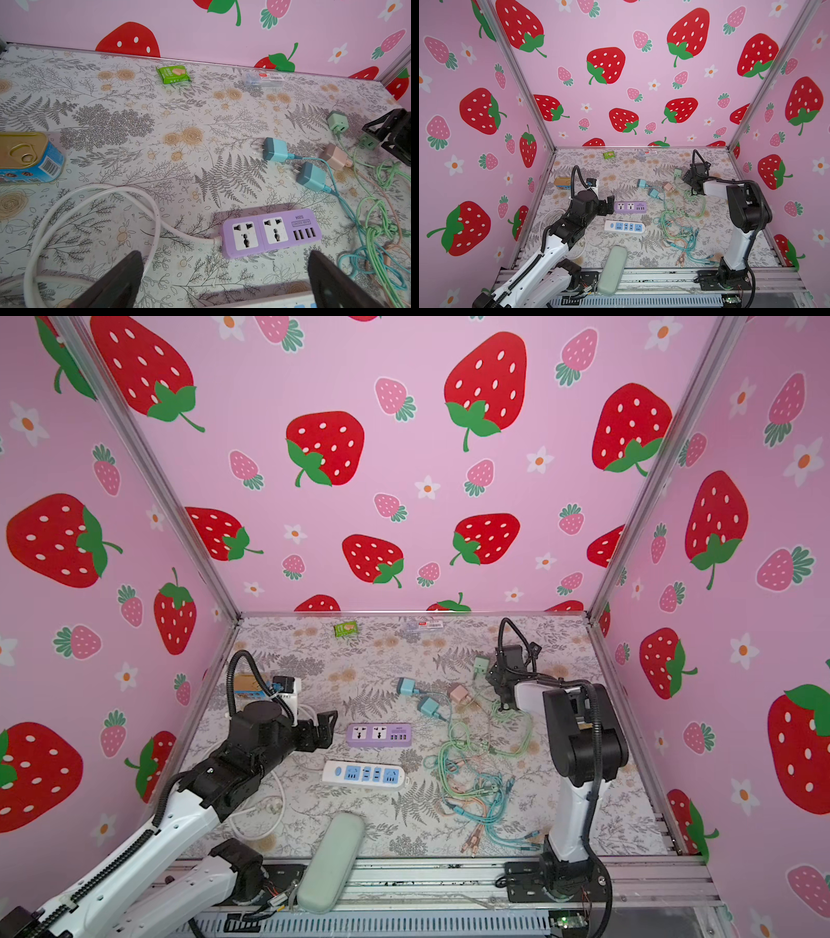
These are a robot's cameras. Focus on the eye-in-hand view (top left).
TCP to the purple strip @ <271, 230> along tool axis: 129mm
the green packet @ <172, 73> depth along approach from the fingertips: 399mm
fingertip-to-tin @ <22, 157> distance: 301mm
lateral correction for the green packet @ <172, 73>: left
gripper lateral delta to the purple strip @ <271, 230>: 71mm right
